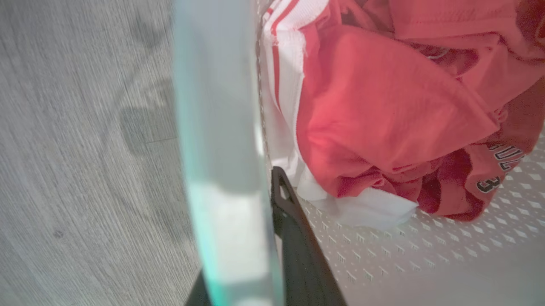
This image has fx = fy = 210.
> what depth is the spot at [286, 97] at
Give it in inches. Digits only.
4.9
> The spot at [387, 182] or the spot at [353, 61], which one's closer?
spot at [353, 61]
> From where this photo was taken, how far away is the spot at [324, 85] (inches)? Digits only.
5.2
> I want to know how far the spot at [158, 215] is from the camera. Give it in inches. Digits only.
9.2
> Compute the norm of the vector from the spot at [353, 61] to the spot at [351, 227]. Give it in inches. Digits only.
5.4
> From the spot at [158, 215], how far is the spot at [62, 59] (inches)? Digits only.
6.9
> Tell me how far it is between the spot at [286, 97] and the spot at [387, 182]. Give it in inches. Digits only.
4.7
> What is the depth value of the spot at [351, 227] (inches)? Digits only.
7.2
